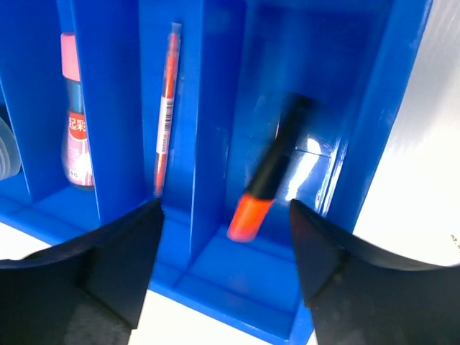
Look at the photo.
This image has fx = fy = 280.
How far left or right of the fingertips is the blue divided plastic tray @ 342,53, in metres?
0.070 metres to the right.

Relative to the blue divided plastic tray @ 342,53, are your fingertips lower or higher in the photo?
Lower.

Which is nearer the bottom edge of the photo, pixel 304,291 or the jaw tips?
Pixel 304,291.

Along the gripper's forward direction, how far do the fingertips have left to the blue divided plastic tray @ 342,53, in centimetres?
8.3 centimetres.

